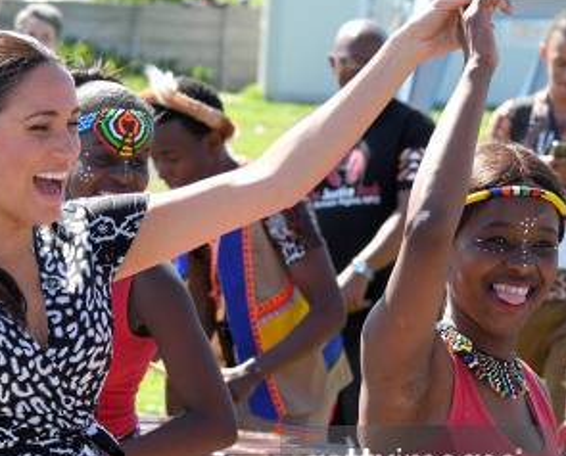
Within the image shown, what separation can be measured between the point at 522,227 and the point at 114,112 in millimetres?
1255

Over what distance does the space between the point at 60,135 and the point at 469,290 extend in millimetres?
827

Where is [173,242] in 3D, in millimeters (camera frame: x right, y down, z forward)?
(-192, 25, 3122)

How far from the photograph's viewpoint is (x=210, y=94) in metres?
5.56

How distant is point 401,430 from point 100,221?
2.14 feet

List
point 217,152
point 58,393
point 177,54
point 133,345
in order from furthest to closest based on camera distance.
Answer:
point 177,54 > point 217,152 > point 133,345 > point 58,393

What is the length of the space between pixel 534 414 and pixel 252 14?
40.3 meters

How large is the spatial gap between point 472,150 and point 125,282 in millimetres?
967

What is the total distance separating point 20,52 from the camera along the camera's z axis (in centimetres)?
305

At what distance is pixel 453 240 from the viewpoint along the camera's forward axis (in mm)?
3283

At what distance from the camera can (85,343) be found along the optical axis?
295 centimetres

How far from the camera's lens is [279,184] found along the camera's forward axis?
310 centimetres

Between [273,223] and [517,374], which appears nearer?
[517,374]

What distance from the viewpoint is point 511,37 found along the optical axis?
35.4 metres

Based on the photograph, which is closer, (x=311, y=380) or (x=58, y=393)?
(x=58, y=393)

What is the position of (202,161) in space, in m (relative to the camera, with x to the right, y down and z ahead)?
(-0.25, -0.20, 5.42)

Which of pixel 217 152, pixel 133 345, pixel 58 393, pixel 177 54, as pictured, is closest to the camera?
pixel 58 393

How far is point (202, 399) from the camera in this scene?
3.63m

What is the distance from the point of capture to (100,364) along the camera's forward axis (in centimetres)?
298

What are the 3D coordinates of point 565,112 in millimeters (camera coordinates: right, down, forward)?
(1222, -501, 7839)

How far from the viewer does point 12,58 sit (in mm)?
3037

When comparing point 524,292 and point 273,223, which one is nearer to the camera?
point 524,292

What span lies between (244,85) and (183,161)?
37900mm
